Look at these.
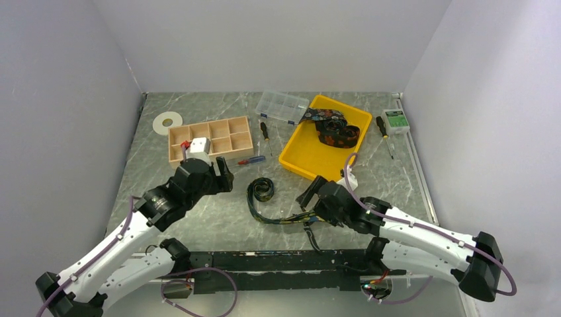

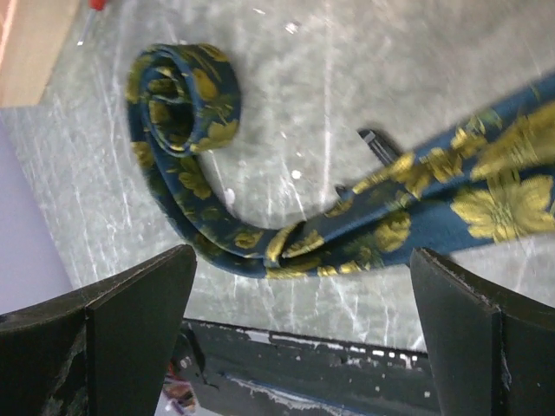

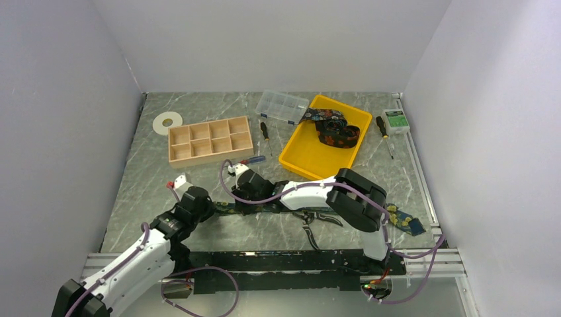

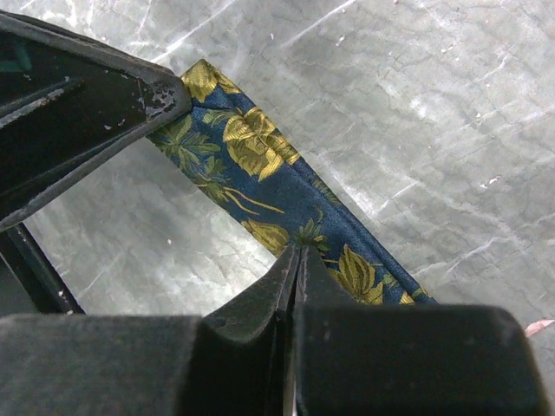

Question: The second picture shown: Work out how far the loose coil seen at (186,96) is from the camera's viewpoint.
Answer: 10.7 in.

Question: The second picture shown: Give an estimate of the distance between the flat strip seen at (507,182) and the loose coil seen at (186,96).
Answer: 8.3 in.

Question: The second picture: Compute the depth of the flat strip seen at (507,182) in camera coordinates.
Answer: 6.1 in.

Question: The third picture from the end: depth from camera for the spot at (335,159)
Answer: 9.5 in.

